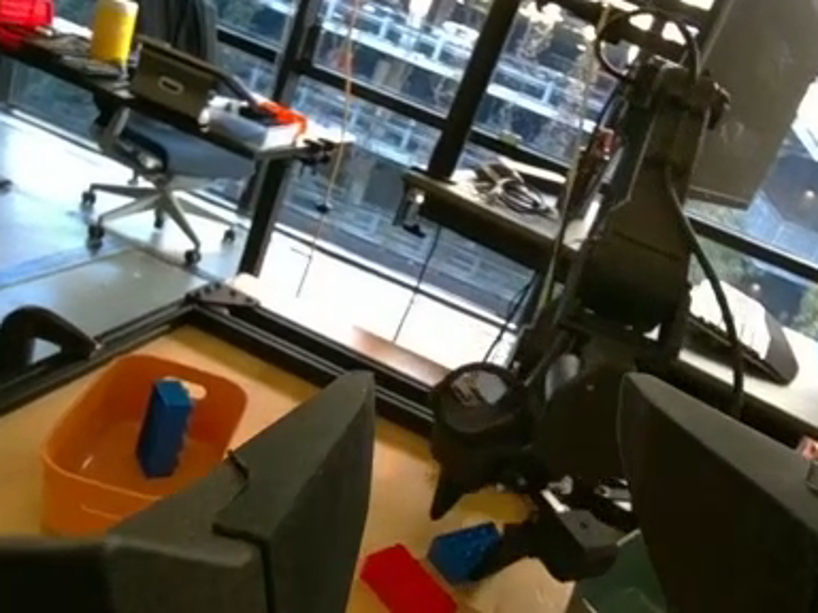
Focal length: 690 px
### After a left-right mirror of this image, would the orange tray at 99,490 sit in the right or left half?
right

### I want a half-size crop that excludes the orange tray at 99,490. Which half do I discard, left or right?
left

